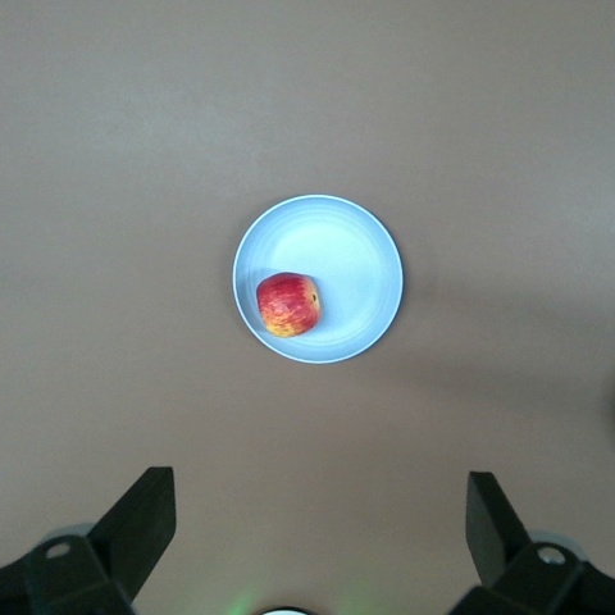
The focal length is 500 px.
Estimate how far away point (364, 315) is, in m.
0.607
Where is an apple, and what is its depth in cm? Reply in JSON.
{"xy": [287, 295], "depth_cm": 54.3}
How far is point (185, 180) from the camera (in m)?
0.587
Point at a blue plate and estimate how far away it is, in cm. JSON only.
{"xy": [324, 237], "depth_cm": 59.1}
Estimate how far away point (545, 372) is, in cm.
63.3
